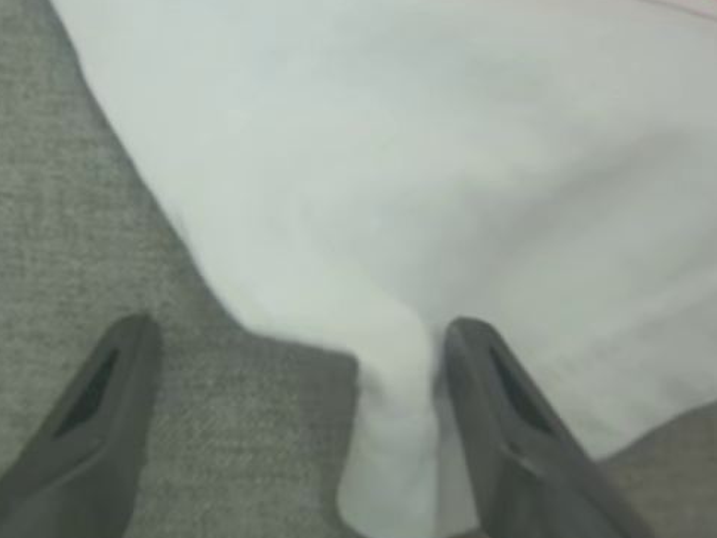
Need depth of the spot at pixel <277, 148> from the camera. Give it in cm.
=> approx. 10.3 centimeters
If I'm looking through this camera, how far away is the spot at pixel <633, 429> (cm)?
=> approx. 11.0 centimeters
Report the depth value at the spot at pixel <154, 523>. Give it in cm.
=> approx. 8.9 centimeters
Compute the depth of the spot at pixel <631, 107> in camera coordinates. Give it in cm.
=> approx. 11.9 centimeters
Tell me how far it is between the spot at pixel <633, 429> and the spot at pixel <439, 492>. Give it in cm.
=> approx. 3.3 centimeters
Where along the depth axis is the spot at pixel <510, 271>, counting from the camera (cm)?
=> approx. 11.0 centimeters
